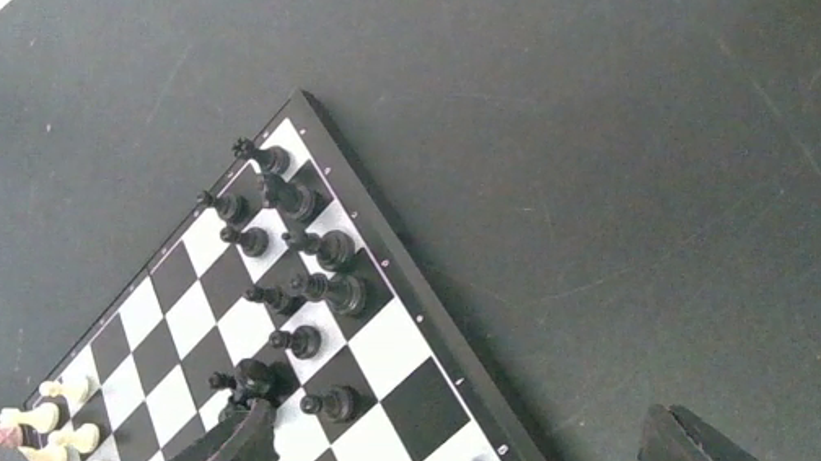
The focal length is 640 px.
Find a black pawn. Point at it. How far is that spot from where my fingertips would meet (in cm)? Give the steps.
Where the fingertips would meet: pixel (458, 445), depth ≈ 9.6 cm
Black pawn: pixel (253, 241), depth ≈ 32.4 cm
Ahead = object depth − fingertip depth = 32.4 − 9.6 = 22.8 cm
Right of the fingertips ≈ -9.7 cm
Down from the fingertips ≈ -2.4 cm
Distance = √(ahead² + right² + down²) = √(22.8² + (-9.7)² + (-2.4)²) = 24.9 cm
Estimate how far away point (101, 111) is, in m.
0.48
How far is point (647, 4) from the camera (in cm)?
26.7
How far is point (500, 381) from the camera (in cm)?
25.9
